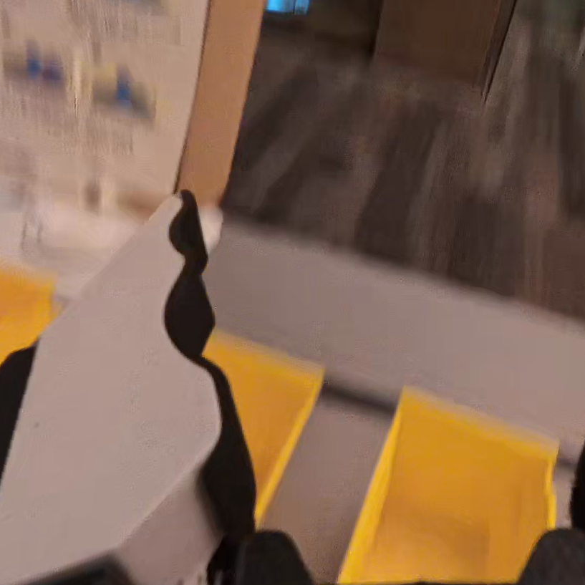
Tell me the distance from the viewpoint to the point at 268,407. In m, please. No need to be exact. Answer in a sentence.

The depth is 0.41 meters.

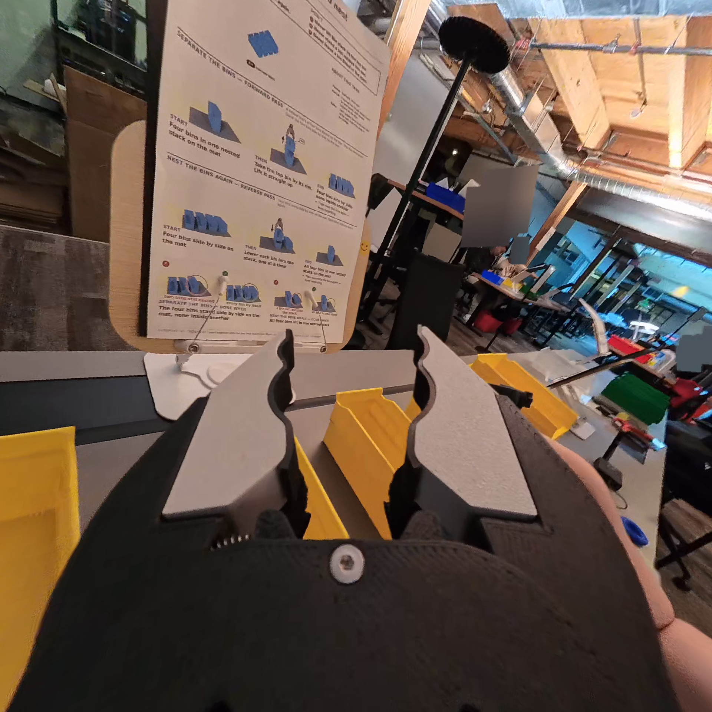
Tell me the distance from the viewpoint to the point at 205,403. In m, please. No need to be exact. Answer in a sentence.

The depth is 0.09 meters.

